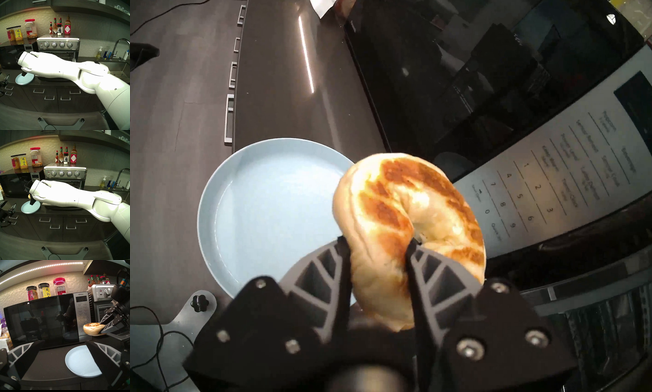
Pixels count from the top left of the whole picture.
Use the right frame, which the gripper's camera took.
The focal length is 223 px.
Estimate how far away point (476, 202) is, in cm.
21.9
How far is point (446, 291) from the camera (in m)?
0.081
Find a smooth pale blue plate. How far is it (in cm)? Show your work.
Pixel: (267, 213)
Endpoints: (203, 256), (342, 154)
Apparent span = √((342 − 203)² + (256 − 154)²) = 172 px
Real span ≈ 17.5 cm
Distance from the camera = focal length × real span / apparent span = 223 × 17.5 / 172 = 22.7 cm
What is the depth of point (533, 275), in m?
0.194
